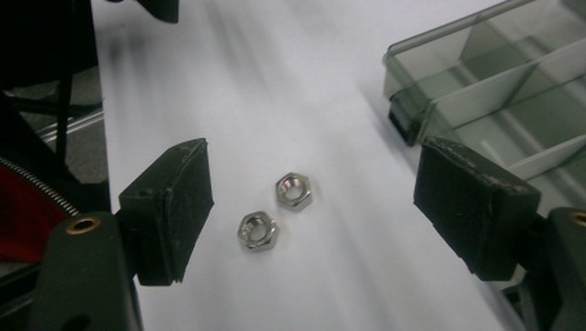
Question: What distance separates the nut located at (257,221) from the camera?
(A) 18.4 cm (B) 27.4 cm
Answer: A

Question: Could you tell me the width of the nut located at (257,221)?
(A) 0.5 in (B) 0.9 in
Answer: B

